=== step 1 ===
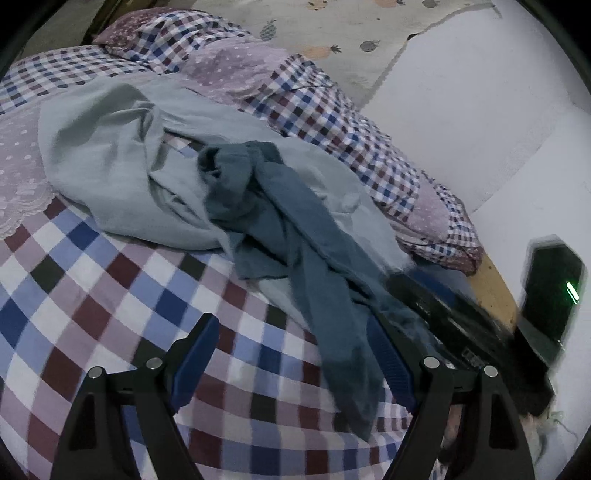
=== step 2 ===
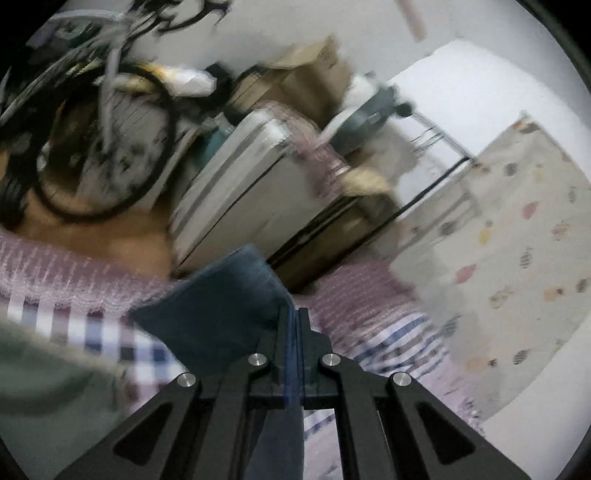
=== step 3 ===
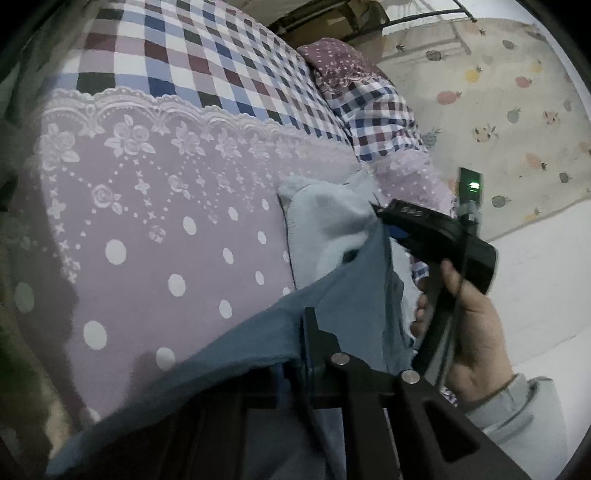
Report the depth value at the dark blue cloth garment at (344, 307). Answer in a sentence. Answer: The range from the camera to the dark blue cloth garment at (344, 307) is 16.1 cm.
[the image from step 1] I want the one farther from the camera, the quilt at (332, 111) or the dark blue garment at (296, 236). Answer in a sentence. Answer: Looking at the quilt at (332, 111) and the dark blue garment at (296, 236), the one further back is the quilt.
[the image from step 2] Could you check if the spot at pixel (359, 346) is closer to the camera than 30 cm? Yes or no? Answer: no
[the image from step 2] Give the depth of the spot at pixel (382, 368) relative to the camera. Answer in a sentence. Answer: The spot at pixel (382, 368) sits 55.4 cm from the camera.
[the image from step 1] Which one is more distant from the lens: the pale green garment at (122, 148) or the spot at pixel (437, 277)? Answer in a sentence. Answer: Comparing the spot at pixel (437, 277) and the pale green garment at (122, 148), the more distant object is the spot at pixel (437, 277).
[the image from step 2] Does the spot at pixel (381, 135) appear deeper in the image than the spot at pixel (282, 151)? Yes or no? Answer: yes
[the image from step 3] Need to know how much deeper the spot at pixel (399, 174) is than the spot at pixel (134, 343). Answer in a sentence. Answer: Subtracting the depth of the spot at pixel (134, 343) from that of the spot at pixel (399, 174) gives 45.9 cm.
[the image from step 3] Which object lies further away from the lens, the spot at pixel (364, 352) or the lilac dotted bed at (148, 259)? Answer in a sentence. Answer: Ranking the spot at pixel (364, 352) and the lilac dotted bed at (148, 259) by depth, the farther comes out as the spot at pixel (364, 352).
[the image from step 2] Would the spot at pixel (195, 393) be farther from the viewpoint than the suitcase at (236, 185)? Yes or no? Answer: no
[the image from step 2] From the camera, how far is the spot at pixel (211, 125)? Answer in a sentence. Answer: The spot at pixel (211, 125) appears at a camera distance of 88.7 cm.
